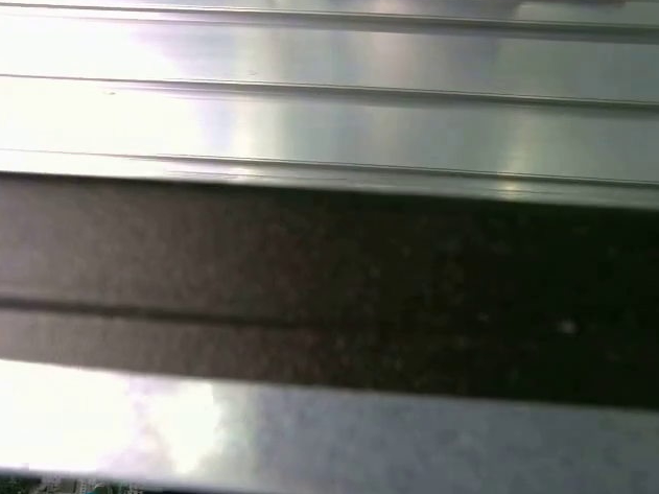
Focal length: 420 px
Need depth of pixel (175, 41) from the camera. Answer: around 0.214 metres
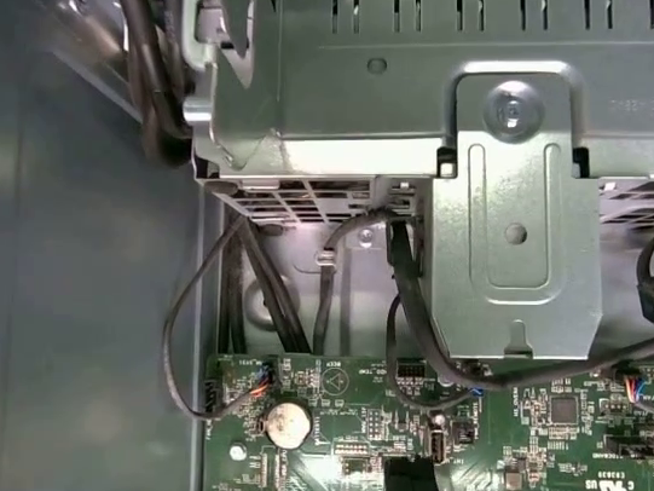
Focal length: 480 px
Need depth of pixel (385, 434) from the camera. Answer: around 0.211 metres
